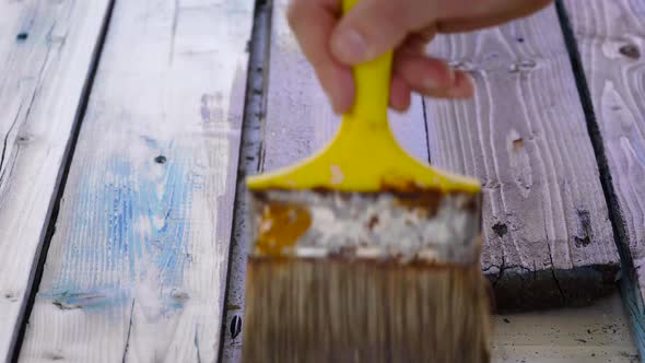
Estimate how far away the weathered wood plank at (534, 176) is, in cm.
56.1
